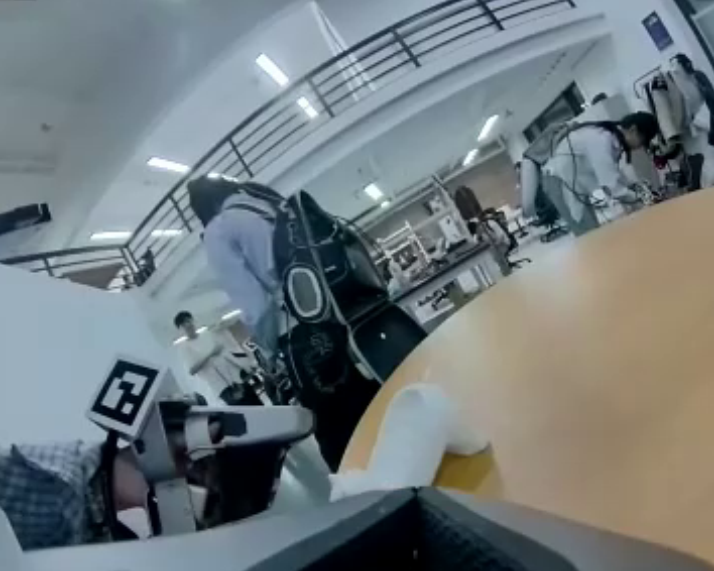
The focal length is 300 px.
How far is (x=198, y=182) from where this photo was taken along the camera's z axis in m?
1.17

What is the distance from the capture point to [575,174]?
1488 mm

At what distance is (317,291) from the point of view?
3.230 feet

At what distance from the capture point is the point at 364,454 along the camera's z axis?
31.1cm

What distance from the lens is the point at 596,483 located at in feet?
0.35

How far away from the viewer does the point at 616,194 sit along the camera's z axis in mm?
1300

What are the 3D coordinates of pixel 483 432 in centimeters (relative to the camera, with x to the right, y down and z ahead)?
(10.3, 12.2, 21.9)

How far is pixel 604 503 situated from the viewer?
0.09 metres

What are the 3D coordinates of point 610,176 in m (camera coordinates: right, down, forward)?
(1.334, -0.672, 1.314)

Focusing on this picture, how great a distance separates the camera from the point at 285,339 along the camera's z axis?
39.13 inches

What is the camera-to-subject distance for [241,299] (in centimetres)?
103.7
